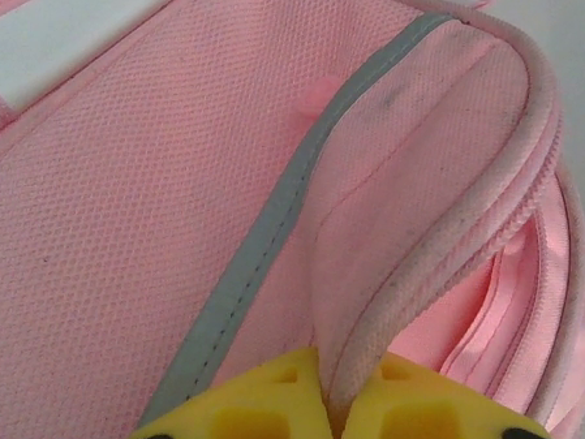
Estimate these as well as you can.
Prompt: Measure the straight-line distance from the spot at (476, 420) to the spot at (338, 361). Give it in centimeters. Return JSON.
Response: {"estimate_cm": 2.1}

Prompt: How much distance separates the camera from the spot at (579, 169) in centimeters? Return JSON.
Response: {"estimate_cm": 35.1}

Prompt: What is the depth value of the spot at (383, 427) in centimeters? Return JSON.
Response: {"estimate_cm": 7.1}

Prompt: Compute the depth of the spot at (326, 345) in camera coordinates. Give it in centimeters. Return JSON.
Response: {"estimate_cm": 8.1}

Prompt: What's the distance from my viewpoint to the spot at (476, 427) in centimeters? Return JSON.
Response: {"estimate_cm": 6.5}

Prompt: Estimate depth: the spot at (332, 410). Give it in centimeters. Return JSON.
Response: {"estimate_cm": 7.2}

